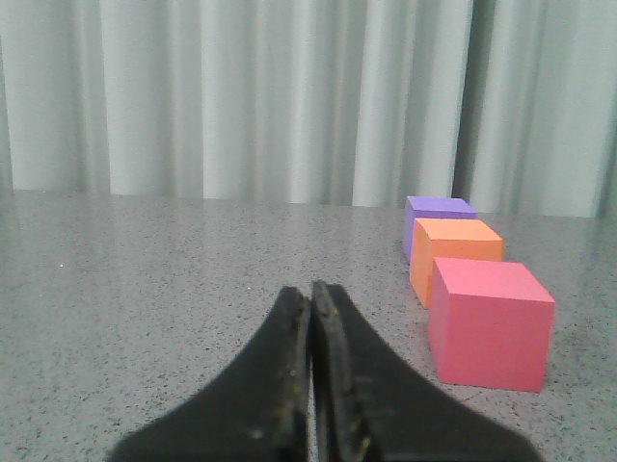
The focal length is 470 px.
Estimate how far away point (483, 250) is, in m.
0.372
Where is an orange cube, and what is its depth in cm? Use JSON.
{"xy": [453, 238], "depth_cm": 37.2}
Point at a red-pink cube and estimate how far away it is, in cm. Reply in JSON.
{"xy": [492, 310], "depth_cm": 27.5}
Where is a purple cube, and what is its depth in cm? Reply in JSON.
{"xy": [418, 206], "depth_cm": 47.4}
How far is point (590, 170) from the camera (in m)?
0.683
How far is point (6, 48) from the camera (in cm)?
66.2
